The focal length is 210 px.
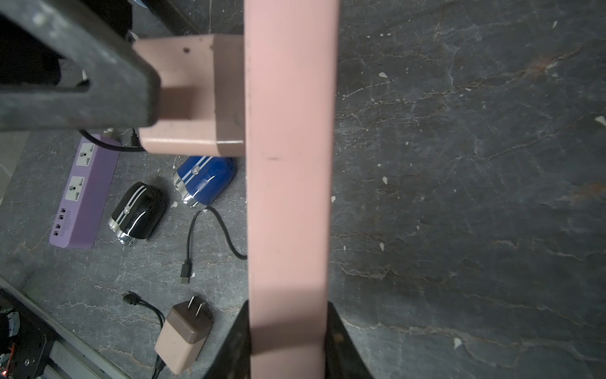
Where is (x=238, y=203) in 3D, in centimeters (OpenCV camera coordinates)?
(-6.2, 1.5, 24.8)

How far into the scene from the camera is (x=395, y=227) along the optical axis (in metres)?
0.190

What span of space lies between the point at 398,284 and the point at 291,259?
157 mm

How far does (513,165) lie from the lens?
17.1cm

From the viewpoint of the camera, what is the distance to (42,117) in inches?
2.15

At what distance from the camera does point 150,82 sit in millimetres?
56

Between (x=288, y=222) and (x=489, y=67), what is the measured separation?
9.86 inches

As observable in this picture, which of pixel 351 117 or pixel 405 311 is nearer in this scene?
pixel 405 311

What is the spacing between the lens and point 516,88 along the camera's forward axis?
0.599ft

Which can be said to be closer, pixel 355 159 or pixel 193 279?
pixel 355 159

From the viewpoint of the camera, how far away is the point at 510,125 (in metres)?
0.178

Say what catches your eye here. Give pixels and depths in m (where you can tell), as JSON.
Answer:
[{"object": "loose charger", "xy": [183, 335], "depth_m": 0.204}, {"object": "purple strip", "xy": [83, 189], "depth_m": 0.302}, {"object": "black cable", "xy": [185, 271]}, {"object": "desk", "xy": [459, 197], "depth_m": 0.179}, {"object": "pink power strip", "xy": [288, 164], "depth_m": 0.060}]

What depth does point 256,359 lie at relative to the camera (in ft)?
0.230

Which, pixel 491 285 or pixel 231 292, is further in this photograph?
pixel 231 292

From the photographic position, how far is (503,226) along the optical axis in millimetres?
165

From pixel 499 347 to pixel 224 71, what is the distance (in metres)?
0.238

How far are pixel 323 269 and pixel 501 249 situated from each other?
0.181 m

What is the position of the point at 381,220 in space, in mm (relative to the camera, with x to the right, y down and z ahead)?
(82, 26, 195)
